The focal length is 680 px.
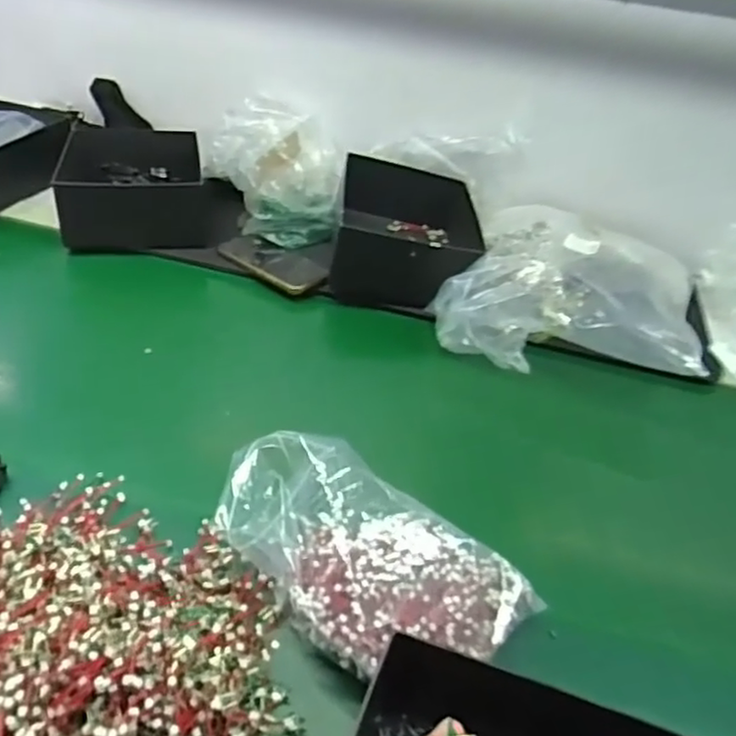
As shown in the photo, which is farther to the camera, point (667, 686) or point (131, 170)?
point (131, 170)

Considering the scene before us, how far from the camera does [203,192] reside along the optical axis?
989mm

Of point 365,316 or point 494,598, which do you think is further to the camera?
point 365,316

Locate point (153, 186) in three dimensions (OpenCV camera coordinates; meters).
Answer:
(-0.297, -0.250, 0.933)

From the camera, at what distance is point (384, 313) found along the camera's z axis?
0.787 meters

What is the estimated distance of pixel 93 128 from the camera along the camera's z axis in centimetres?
107.1

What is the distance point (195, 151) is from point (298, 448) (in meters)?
0.683

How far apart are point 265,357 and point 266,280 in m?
0.099

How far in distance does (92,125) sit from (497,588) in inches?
37.76

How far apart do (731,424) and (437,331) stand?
0.357 meters

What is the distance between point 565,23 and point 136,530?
1079mm

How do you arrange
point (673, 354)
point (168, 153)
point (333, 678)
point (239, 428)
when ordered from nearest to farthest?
point (333, 678) → point (673, 354) → point (239, 428) → point (168, 153)

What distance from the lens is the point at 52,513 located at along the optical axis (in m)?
0.531

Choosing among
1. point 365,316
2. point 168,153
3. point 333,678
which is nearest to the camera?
point 333,678

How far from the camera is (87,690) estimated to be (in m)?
0.406

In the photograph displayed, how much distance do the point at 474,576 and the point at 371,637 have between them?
9.1 cm

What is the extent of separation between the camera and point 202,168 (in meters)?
1.023

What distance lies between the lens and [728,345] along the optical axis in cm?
90.0

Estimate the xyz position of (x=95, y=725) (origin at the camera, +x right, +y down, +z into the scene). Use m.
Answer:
(-0.161, 0.211, 0.400)

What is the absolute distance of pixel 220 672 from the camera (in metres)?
0.432

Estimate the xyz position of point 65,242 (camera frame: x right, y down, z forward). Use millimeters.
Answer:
(-406, -168, 908)

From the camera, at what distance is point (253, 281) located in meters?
0.863
